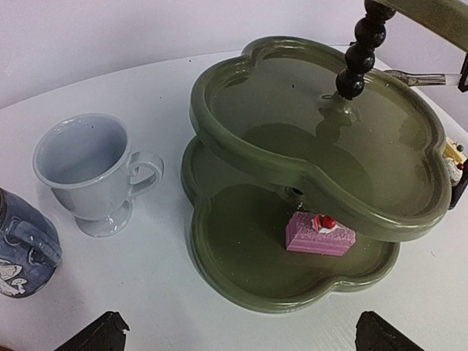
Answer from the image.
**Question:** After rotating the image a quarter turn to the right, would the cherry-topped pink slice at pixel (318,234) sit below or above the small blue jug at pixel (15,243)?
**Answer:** Below.

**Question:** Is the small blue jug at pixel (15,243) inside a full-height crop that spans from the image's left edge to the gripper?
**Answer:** Yes.

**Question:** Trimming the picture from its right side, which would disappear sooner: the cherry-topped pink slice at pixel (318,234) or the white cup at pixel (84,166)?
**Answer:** The cherry-topped pink slice.

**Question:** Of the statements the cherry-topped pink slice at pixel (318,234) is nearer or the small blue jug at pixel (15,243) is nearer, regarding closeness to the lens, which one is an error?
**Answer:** The cherry-topped pink slice is nearer.

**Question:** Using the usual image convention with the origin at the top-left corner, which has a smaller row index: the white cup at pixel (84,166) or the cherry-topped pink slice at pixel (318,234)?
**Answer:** The white cup.

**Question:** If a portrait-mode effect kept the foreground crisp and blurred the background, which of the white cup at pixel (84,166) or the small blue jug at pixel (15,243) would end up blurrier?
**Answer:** The white cup.

